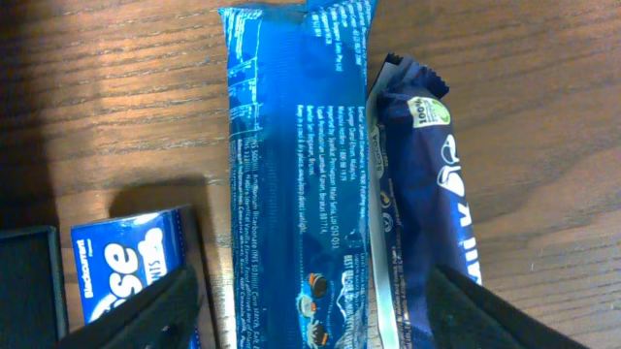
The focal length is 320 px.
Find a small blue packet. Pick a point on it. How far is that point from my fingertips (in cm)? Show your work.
Where the fingertips would meet: at (306, 288), depth ≈ 9.5 cm
Small blue packet: at (296, 44), depth ≈ 9.8 cm
Ahead = object depth - fingertip depth = 9.8 - 9.5 = 0.3 cm
Right of the fingertips ≈ -0.3 cm
Down from the fingertips ≈ -7.5 cm
Straight-line distance = √(ahead² + right² + down²) = √(0.3² + (-0.3)² + (-7.5)²) = 7.5 cm
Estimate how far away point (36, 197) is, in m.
0.133
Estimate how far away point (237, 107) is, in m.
0.100
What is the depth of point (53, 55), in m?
0.134
